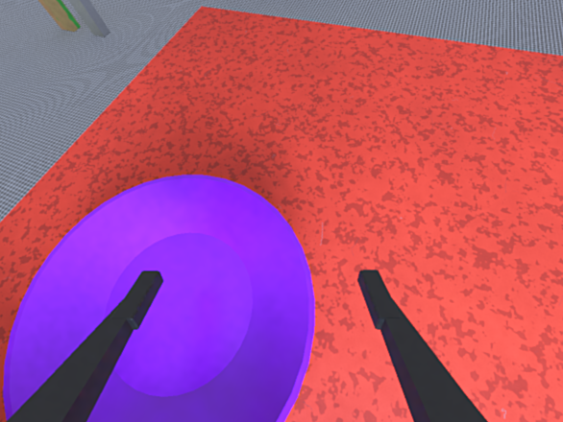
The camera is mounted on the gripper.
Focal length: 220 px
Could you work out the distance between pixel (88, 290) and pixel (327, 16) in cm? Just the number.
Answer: 244
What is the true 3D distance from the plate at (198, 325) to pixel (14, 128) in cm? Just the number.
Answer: 234
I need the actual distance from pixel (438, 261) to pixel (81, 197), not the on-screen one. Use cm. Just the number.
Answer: 28
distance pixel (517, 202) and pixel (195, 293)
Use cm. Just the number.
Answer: 23
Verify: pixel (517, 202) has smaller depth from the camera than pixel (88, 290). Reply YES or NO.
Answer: NO
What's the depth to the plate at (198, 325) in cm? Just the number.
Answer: 14
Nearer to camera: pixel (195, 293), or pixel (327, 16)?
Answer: pixel (195, 293)
